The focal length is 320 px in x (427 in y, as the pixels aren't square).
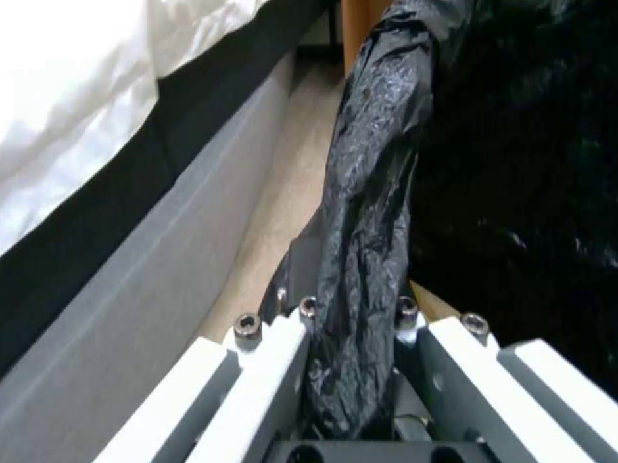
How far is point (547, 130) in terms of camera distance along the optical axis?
0.578ft

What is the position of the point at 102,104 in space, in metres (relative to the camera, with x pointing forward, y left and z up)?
(0.322, 0.210, 0.097)

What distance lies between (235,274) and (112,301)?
0.888ft

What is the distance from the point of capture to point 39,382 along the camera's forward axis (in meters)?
0.329

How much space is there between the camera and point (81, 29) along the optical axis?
282 millimetres

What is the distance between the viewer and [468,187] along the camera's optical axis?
0.667ft

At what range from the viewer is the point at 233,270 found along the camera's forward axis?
25.81 inches

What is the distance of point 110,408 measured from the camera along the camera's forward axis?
413 millimetres

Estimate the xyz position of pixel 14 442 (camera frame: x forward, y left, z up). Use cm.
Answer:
(31.5, 29.5, -15.9)

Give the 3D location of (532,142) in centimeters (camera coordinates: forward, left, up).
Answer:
(18.2, -12.8, 3.8)

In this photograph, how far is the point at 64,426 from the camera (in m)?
0.359

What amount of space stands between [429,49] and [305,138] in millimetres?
872

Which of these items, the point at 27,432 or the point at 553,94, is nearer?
the point at 553,94

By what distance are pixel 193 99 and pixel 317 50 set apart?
0.986 metres

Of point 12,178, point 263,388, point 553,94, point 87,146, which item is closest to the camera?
point 263,388

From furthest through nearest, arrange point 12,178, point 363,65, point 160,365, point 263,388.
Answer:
1. point 160,365
2. point 12,178
3. point 363,65
4. point 263,388

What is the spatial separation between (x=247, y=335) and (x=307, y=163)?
807mm

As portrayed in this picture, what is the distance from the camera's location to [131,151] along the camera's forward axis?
0.424 metres

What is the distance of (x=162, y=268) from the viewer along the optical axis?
46.5 cm

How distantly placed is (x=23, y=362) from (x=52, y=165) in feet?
0.546

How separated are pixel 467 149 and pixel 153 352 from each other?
0.463 meters

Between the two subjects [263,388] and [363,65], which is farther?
[363,65]
